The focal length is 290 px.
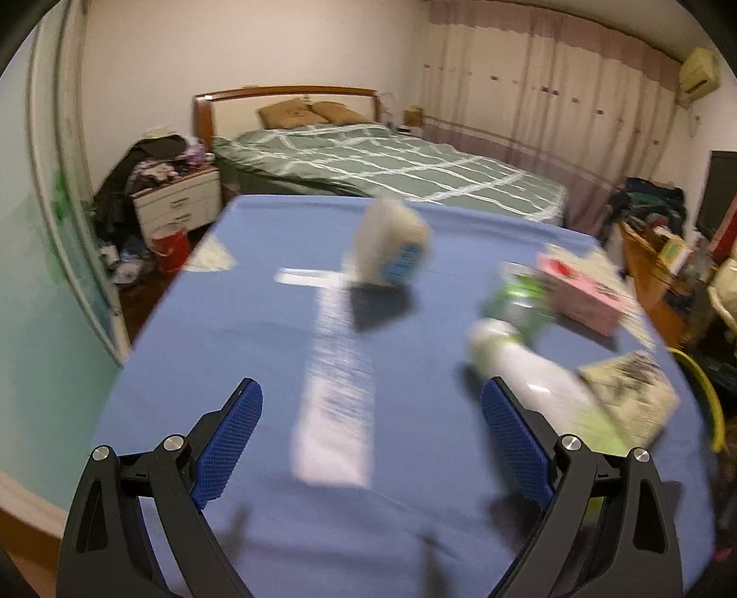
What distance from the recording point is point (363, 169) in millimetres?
1252

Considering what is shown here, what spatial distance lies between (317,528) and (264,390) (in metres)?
0.097

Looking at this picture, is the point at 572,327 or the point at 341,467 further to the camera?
the point at 572,327

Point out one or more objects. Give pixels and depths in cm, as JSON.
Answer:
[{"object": "red bucket", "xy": [171, 247], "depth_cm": 138.7}, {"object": "green cup", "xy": [517, 297], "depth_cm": 20.6}, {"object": "bottle", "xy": [536, 377], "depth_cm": 14.3}, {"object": "green bed", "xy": [385, 160], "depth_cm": 147.5}, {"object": "tipped white tub", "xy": [390, 249], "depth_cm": 22.6}, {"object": "nightstand", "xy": [178, 202], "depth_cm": 143.3}]

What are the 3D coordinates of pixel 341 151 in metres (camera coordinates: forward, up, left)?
(1.588, 0.891, 0.160)

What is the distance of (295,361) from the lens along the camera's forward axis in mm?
200

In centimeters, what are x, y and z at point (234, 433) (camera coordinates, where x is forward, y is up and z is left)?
(8.2, -4.5, 4.5)

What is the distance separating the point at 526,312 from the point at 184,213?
6.249ft

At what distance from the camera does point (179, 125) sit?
1.464 meters

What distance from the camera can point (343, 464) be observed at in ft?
0.475

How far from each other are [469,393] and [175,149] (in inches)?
77.94

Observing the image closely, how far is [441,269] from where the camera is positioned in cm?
30.8

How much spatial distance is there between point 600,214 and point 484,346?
118.81 inches

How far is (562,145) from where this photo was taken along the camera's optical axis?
208.3 cm

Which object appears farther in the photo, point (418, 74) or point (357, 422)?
point (418, 74)

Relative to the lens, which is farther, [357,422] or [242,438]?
[357,422]

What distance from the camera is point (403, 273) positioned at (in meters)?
0.245

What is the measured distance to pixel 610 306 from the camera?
228 millimetres
